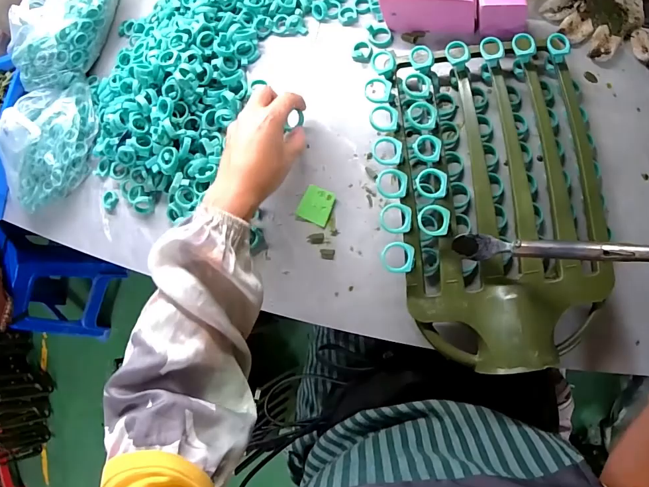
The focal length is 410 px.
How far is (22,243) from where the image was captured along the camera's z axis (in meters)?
1.054

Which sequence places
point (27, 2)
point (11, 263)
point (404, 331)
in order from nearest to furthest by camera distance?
point (404, 331) < point (27, 2) < point (11, 263)

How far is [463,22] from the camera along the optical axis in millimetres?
403

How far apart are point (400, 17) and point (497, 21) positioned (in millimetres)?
115

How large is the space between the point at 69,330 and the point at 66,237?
1.024 m

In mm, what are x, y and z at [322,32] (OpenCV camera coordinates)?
(-4, -274, 483)

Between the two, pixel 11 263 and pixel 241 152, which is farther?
pixel 11 263

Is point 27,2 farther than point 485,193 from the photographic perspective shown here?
Yes

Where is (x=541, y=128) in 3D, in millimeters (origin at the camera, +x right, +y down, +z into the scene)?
(217, -111, 354)

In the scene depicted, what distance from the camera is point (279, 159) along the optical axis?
38.6cm

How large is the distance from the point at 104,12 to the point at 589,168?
738 millimetres

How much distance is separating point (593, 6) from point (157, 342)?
2.022 feet

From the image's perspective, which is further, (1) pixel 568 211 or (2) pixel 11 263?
(2) pixel 11 263

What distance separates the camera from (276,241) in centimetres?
46.6

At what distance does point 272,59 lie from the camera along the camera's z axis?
503 millimetres

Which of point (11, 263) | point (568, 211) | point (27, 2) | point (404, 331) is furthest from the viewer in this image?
point (11, 263)

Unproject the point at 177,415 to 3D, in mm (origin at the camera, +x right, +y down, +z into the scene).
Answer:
(-117, 138, 290)

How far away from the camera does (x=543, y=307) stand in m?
0.322

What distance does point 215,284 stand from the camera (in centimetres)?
35.5

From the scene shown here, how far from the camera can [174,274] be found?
334 mm

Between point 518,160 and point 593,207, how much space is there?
3.49 inches

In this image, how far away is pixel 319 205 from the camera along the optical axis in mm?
454

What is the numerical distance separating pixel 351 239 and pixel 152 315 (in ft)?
0.722
